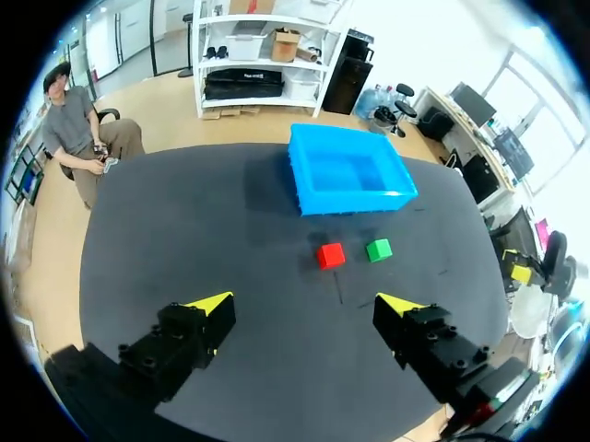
the red cube @ 331,255 depth (from camera): 10.8 in
lens-to-spot at 242,173 distance: 13.4 in
the spot at 179,95 depth (from camera): 57.9 in
the spot at 146,213 compared to the spot at 330,102, nearer: the spot at 146,213
camera range to the spot at 206,312: 3.0 in
farther one between the spot at 378,87 and the spot at 390,257: the spot at 378,87
dist the spot at 242,173 to the red cube @ 331,255: 8.5 in
true distance the spot at 378,87 to the spot at 330,102: 23.7 in
